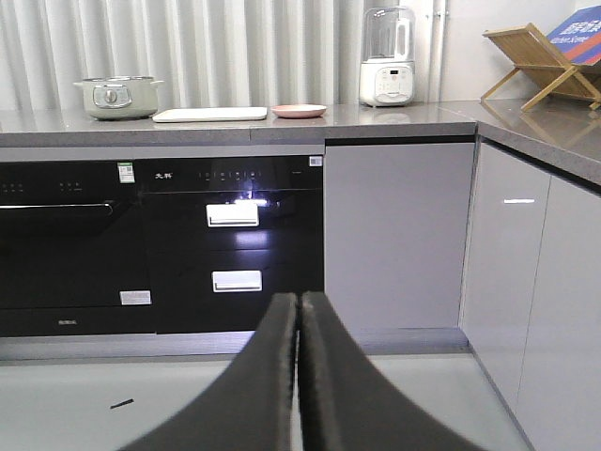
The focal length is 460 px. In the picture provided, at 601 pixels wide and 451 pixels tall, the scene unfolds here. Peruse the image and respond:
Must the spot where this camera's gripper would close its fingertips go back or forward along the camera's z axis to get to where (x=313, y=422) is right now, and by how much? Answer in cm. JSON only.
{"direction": "back", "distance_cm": 3.9}

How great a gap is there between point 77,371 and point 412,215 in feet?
4.175

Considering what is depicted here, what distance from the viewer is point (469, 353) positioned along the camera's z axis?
1666mm

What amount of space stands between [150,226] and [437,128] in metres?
0.954

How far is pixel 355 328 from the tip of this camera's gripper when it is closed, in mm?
1600

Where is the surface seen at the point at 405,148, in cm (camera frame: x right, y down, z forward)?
(32.1, -19.5, 143.6)

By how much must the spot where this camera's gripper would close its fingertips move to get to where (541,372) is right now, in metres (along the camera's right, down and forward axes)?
(0.555, 0.340, 0.965)

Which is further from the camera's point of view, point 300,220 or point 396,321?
point 396,321

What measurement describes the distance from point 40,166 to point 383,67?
4.022 ft

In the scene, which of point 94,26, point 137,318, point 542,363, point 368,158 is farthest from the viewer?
point 94,26

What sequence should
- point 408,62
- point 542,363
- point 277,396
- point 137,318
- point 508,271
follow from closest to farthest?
point 277,396
point 542,363
point 508,271
point 137,318
point 408,62

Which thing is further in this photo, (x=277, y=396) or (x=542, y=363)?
(x=542, y=363)

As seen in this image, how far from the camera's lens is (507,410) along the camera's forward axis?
1392 millimetres

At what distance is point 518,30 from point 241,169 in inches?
39.99

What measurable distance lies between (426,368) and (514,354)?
426 millimetres

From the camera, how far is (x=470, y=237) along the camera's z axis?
4.947ft

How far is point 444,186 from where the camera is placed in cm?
148.0

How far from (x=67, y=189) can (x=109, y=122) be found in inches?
10.47

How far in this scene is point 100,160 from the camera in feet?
4.740

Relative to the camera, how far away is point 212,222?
1.521m

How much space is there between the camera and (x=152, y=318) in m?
1.639

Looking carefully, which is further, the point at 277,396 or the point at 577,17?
the point at 577,17

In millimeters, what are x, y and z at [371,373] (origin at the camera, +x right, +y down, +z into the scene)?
(12, 28, 81)

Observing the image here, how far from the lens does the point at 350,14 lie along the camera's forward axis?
1940 mm

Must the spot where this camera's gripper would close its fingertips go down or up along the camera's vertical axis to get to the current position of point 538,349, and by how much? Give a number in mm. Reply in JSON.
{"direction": "down", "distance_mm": 291}

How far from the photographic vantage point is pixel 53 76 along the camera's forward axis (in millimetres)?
2030

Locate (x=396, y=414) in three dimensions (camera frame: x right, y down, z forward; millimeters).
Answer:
(14, 29, 68)
